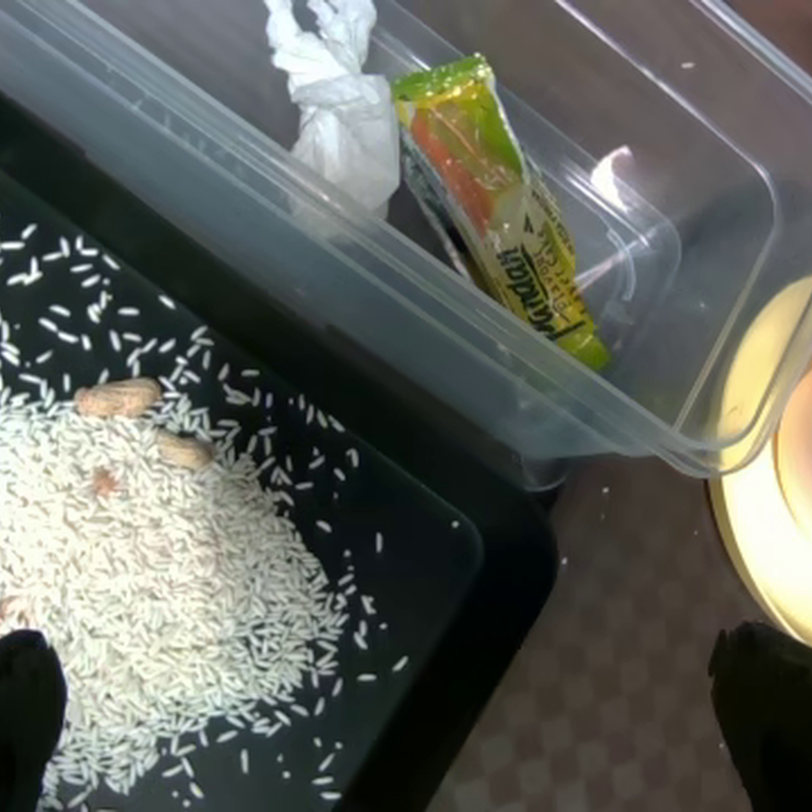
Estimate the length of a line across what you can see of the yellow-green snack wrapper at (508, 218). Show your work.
Real size: about 3.8 cm
Endpoints: (463, 241), (550, 199)
Size in pixels = sqrt((550 - 463)^2 + (241 - 199)^2) = 97 px
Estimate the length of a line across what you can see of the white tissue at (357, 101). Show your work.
Real size: about 3.3 cm
Endpoints: (300, 113), (389, 95)
Size in pixels = sqrt((389 - 300)^2 + (113 - 95)^2) = 91 px
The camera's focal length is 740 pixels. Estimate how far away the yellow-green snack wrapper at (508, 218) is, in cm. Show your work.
Distance from the camera = focal length * real size / size in pixels = 740 * 3.8 / 97 = 29.0 cm
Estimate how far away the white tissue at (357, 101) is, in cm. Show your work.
Distance from the camera = focal length * real size / size in pixels = 740 * 3.3 / 91 = 26.8 cm
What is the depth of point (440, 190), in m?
0.276
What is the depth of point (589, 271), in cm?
30.7
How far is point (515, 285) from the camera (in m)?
0.281
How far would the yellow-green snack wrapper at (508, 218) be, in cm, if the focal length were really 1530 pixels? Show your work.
Distance from the camera = focal length * real size / size in pixels = 1530 * 3.8 / 97 = 59.9 cm
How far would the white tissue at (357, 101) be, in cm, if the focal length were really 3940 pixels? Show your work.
Distance from the camera = focal length * real size / size in pixels = 3940 * 3.3 / 91 = 142.9 cm
